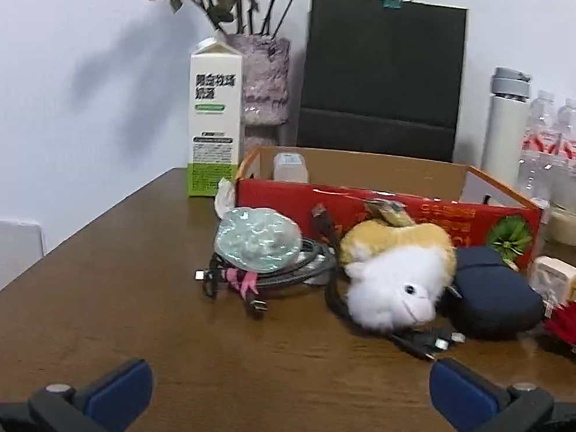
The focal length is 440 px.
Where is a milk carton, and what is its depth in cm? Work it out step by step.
Pixel: (214, 121)
Endpoints: (187, 117), (241, 118)
Size in the image = sqrt((241 - 187)^2 + (118 - 117)^2) = 54 px
True size: about 7.2 cm
Distance from the camera = focal length * true size / size in the image = 440 * 7.2 / 54 = 58.7 cm
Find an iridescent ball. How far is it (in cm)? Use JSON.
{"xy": [258, 238], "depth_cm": 31.6}
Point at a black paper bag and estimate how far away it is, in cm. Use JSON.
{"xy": [383, 74], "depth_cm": 62.5}
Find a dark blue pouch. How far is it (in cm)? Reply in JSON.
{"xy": [495, 296], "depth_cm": 30.4}
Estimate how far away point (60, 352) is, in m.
0.25
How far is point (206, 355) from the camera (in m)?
0.27
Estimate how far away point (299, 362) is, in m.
0.27
